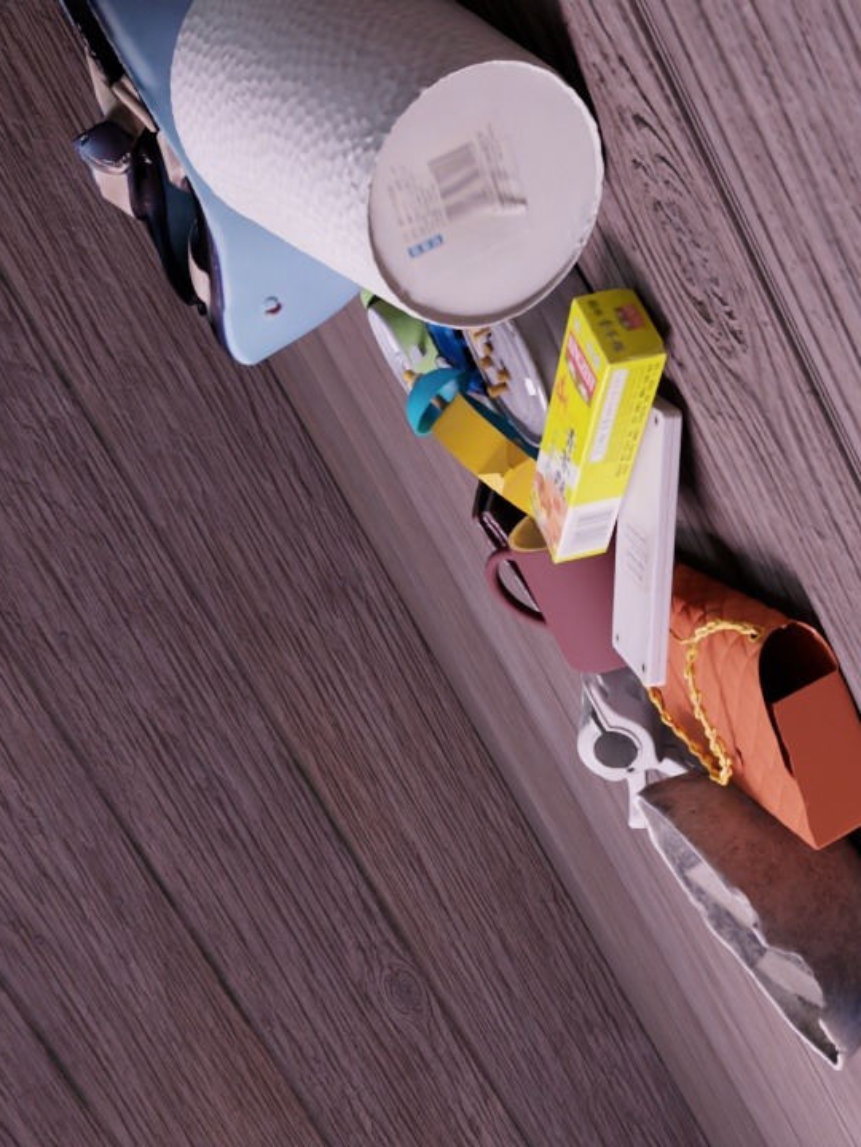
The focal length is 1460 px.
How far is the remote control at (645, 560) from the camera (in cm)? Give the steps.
Opposite edges: (658, 400), (642, 684)
True size across the line of sight: about 13.4 cm
Size in pixels = sqrt((658 - 642)^2 + (684 - 400)^2) = 284 px
Depth = focal length * true size / size in pixels = 1460 * 13.4 / 284 = 68.9 cm
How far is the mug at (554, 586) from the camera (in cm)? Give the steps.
Opposite edges: (500, 547), (626, 665)
True size across the line of sight: about 9.9 cm
Size in pixels = sqrt((626 - 500)^2 + (665 - 547)^2) = 173 px
Depth = focal length * true size / size in pixels = 1460 * 9.9 / 173 = 83.5 cm
